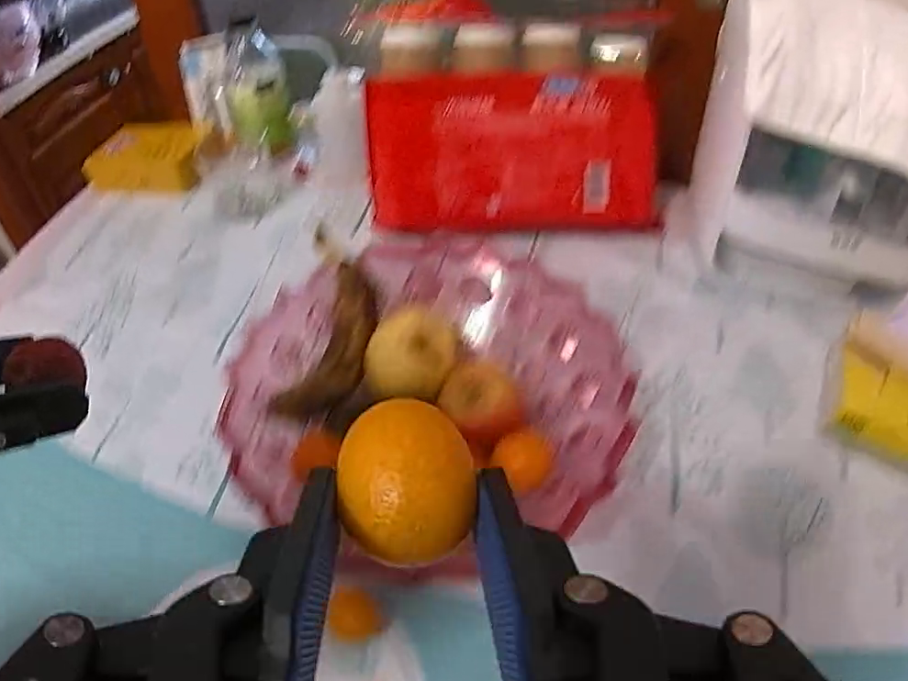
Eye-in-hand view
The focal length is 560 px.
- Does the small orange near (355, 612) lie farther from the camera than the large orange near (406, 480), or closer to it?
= farther
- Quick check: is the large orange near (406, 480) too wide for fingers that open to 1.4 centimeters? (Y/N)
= Y
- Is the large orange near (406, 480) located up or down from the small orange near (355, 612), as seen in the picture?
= up
